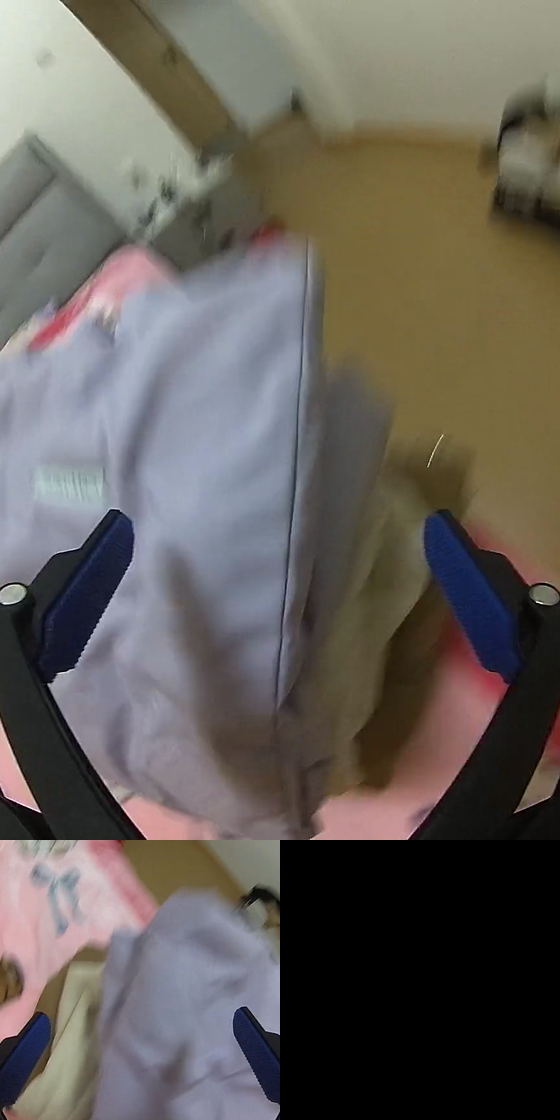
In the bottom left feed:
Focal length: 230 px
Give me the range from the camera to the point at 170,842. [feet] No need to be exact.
5
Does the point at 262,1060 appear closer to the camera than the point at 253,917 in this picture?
Yep
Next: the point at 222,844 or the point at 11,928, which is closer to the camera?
point at 11,928
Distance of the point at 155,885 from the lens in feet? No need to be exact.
4
